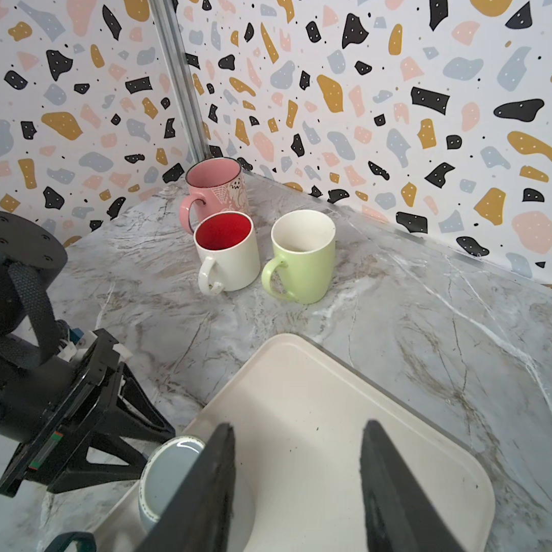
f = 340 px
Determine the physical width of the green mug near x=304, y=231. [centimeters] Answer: It's about 8.0 cm across.
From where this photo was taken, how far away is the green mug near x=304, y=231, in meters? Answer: Roughly 0.469 m from the viewpoint.
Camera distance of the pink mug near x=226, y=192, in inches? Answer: It's 20.0 in away.
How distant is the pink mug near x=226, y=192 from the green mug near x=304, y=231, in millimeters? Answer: Roughly 134 mm.
